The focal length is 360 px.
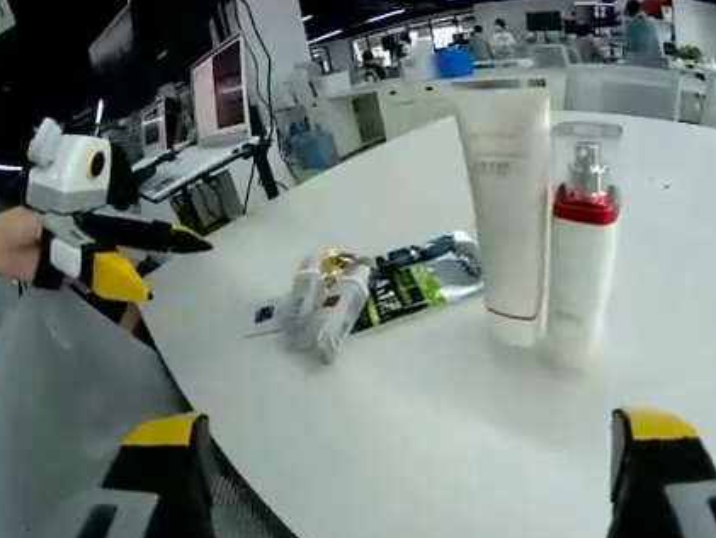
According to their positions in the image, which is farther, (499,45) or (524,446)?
(499,45)

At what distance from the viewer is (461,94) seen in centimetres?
18.4

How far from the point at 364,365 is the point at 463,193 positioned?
34.7cm

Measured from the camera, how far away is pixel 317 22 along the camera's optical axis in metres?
4.753

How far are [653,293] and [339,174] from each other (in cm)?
66.9

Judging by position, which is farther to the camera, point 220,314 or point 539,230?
point 220,314

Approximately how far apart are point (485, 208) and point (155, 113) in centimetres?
169.8

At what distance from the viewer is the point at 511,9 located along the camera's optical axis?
403.0 cm

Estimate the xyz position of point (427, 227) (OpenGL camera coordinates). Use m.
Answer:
(0.090, 0.054, -0.456)

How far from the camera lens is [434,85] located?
2526mm

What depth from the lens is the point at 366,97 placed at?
141.54 inches

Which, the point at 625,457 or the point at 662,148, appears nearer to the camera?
the point at 625,457

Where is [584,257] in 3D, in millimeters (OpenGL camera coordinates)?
(123, 5, -168)

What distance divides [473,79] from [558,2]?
3487mm

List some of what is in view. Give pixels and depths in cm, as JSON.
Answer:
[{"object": "tall white squeeze tube", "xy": [505, 205], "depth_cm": 19.7}]

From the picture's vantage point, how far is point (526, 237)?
0.200 meters

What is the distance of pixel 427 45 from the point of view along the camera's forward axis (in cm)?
258.5

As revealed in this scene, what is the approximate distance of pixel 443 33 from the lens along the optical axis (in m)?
4.663
